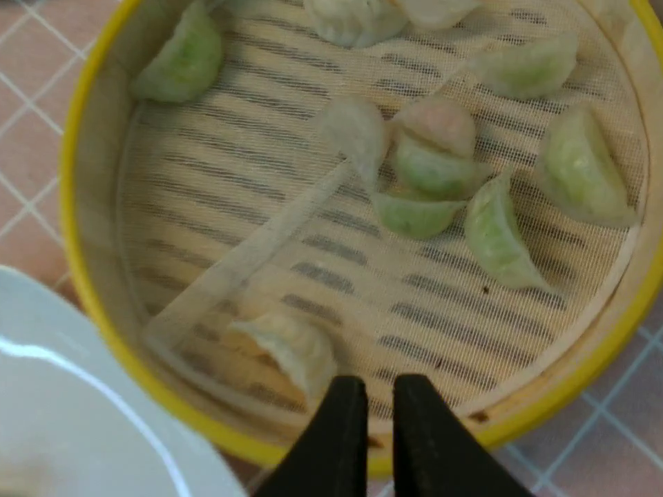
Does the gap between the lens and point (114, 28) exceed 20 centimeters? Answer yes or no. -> yes
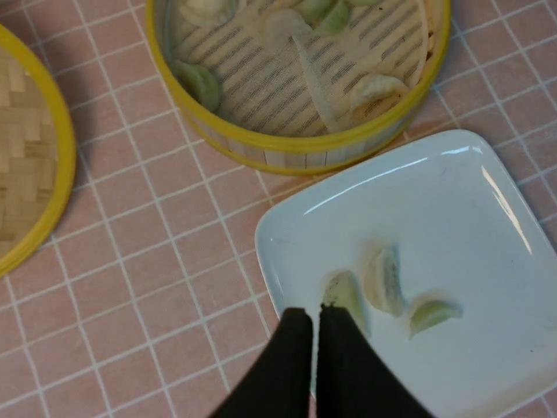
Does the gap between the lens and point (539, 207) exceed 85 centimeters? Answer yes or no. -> no
